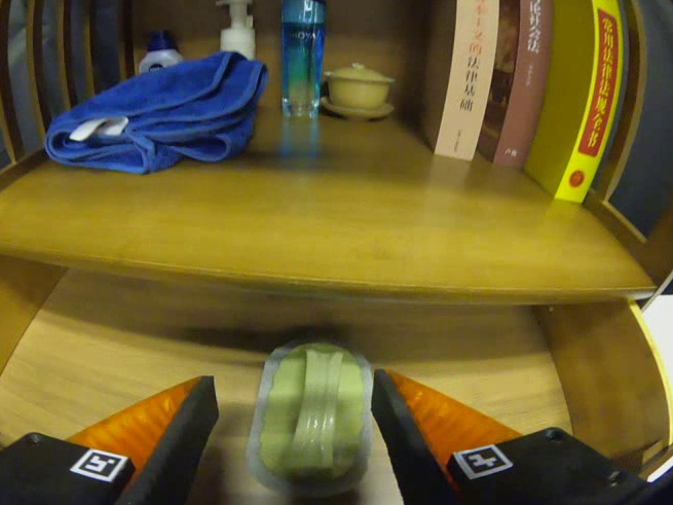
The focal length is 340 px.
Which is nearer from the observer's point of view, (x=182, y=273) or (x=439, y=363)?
(x=182, y=273)

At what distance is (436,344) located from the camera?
0.866ft

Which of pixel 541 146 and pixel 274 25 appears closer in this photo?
pixel 541 146

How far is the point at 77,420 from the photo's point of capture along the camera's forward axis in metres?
0.158

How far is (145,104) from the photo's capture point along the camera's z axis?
0.707 ft

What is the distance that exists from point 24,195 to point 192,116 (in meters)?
0.169

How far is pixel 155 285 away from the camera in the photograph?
277mm

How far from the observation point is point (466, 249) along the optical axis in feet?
0.596

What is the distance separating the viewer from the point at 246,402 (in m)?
0.204

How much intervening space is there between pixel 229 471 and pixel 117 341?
148mm

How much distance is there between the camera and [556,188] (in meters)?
0.261

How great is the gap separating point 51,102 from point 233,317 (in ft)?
1.113

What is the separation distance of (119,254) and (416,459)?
17.0cm

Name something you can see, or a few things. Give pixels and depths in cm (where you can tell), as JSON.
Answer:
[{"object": "clear wrapper", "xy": [313, 416]}, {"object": "countertop", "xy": [303, 225], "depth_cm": 18.5}, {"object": "pump bottle", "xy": [238, 27], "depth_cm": 32.1}, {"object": "tall blue bottle", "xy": [302, 56], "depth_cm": 34.0}, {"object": "folded blue towel", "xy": [164, 112], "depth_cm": 21.5}, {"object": "saucer", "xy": [360, 112], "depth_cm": 37.0}]

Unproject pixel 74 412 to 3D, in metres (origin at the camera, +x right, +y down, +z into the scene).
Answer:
(-0.185, 0.139, 0.161)

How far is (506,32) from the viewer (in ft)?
0.750

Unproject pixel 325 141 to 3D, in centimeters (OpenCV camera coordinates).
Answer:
(-0.9, -12.5, 31.4)

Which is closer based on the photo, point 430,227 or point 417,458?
point 417,458
